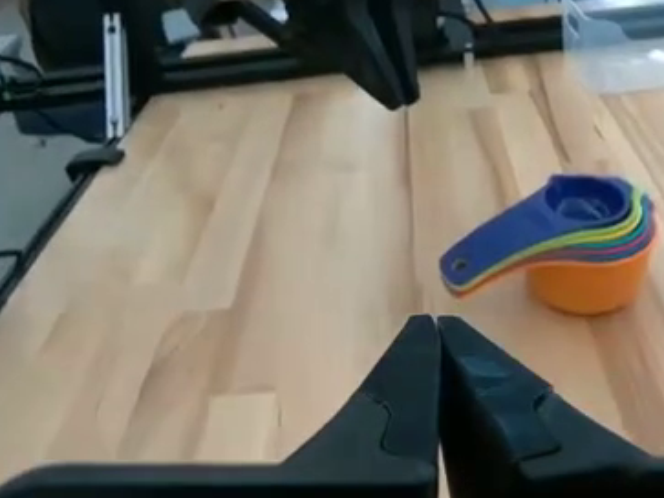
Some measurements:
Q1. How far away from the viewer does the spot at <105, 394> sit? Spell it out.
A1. four hundred five millimetres

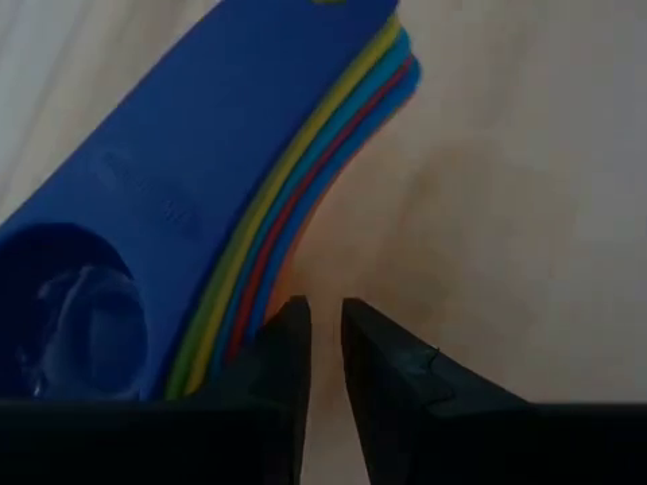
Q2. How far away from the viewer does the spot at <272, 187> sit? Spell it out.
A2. eighty-five millimetres

